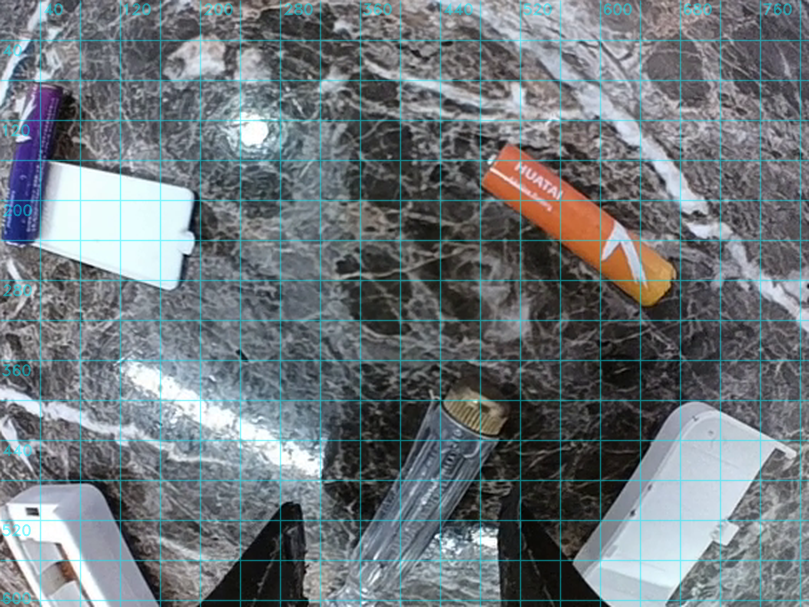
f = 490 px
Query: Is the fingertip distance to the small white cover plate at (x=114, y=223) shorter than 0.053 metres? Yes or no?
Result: No
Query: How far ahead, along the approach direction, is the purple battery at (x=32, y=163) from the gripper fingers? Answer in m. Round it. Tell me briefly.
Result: Around 0.04 metres to go.
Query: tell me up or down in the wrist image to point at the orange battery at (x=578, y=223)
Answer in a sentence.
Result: It has to go up to point at the orange battery at (x=578, y=223).
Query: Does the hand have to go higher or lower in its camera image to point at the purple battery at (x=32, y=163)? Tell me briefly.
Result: That's a move up.
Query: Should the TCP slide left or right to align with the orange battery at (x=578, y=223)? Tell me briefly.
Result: Confirmed: right.
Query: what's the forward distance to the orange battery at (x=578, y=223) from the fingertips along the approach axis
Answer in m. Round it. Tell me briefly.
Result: Around 0.02 metres forward.
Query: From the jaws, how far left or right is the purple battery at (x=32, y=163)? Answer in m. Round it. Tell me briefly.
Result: 0.09 metres to the left or so.
